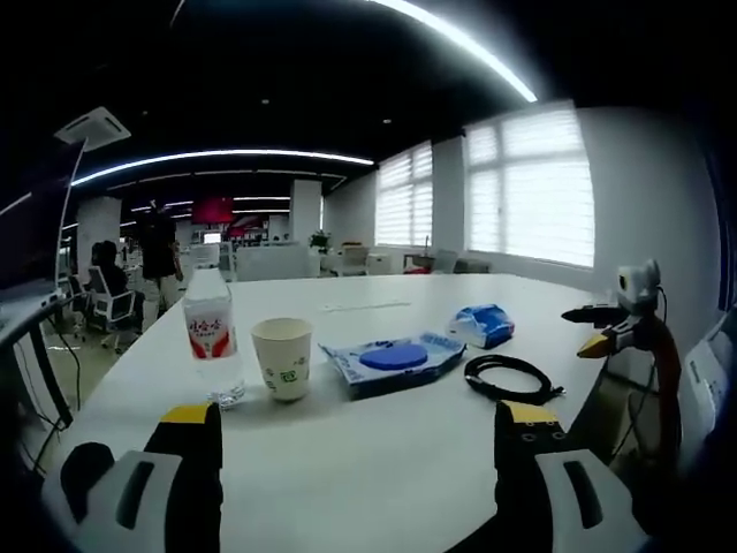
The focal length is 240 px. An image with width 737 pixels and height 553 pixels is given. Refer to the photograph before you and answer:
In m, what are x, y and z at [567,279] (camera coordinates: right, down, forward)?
(1.929, -0.132, 1.708)

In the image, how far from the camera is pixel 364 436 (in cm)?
20.9

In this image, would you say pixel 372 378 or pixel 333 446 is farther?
pixel 372 378

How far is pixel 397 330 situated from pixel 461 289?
61.0 centimetres

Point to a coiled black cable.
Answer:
(508, 376)

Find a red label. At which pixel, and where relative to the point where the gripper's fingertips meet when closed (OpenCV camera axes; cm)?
(209, 336), offset (-14.9, -0.8, 7.9)

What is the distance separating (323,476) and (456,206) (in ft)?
11.061

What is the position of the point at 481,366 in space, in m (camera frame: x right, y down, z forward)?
(0.184, 0.114, 0.335)

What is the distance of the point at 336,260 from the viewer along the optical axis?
3608 millimetres

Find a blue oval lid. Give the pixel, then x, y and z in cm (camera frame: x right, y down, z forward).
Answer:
(392,357), at (4.2, 9.3, 34.3)

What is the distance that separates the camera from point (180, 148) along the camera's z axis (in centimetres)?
265.3

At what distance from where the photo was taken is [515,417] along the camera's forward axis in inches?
2.90

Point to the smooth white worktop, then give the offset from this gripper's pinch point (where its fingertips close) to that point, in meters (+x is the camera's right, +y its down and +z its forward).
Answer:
(380, 449), offset (0.019, 0.092, 0.066)

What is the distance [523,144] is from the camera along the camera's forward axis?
1892mm

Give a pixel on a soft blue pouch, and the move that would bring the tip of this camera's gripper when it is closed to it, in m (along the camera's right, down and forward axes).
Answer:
(481, 325), offset (0.242, 0.014, 0.325)

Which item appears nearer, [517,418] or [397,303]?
[517,418]

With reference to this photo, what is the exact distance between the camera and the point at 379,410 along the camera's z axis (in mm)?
250

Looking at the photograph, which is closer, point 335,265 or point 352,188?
point 335,265

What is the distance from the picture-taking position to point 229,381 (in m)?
0.228

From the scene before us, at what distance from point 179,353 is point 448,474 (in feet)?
1.440

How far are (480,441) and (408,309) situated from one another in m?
0.504

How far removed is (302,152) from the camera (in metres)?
3.740
